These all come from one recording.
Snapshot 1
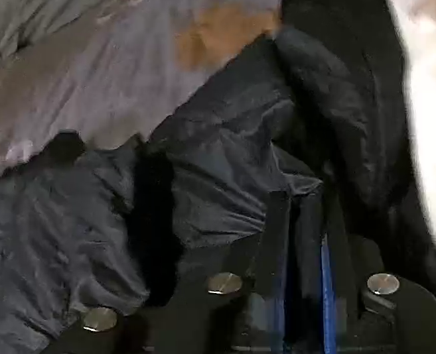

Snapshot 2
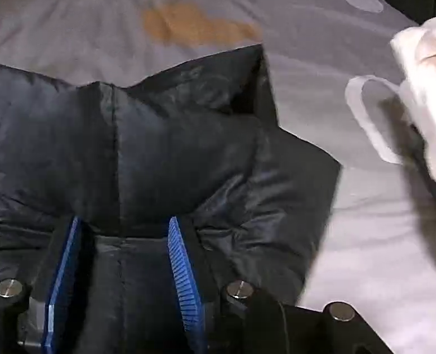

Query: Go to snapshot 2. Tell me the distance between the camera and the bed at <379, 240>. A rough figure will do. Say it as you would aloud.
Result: Nineteen centimetres
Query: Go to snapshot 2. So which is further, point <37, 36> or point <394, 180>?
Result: Point <37, 36>
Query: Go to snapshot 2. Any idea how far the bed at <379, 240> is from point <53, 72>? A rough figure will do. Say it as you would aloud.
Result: Thirty centimetres
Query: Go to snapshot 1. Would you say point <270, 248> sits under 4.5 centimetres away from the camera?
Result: No
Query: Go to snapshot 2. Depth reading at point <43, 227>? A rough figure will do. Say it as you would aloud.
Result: Thirteen centimetres
